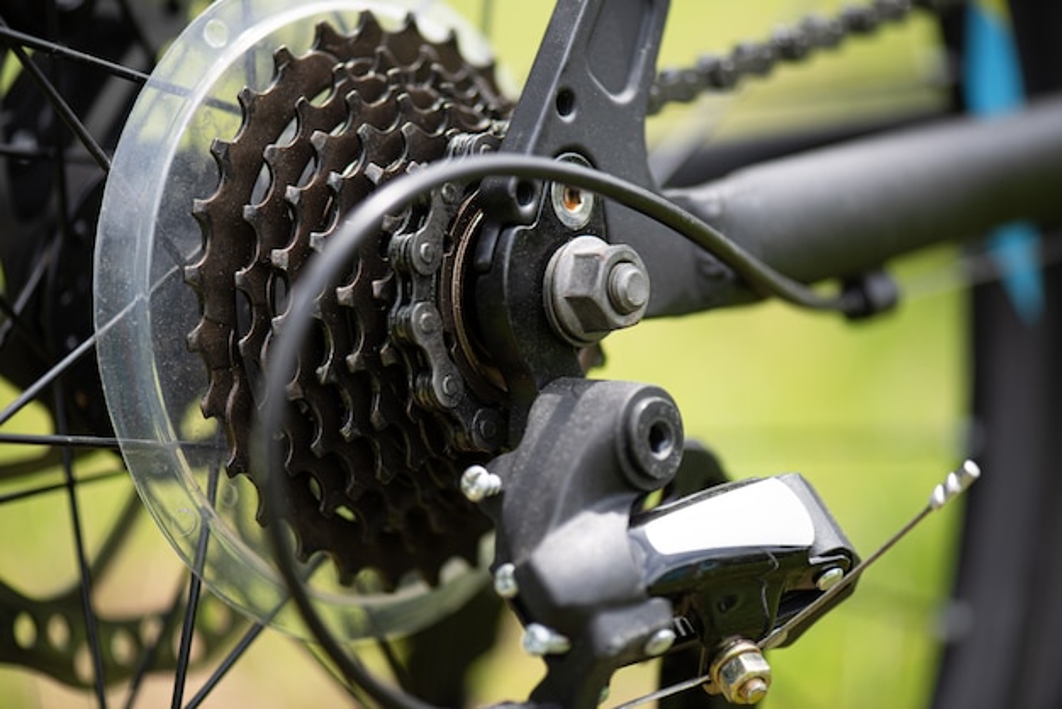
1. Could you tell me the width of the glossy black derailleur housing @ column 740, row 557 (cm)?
~3.6 cm
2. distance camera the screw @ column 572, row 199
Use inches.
~15.6 in
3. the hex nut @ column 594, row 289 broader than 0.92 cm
Yes
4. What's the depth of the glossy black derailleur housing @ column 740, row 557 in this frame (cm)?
~36.9 cm
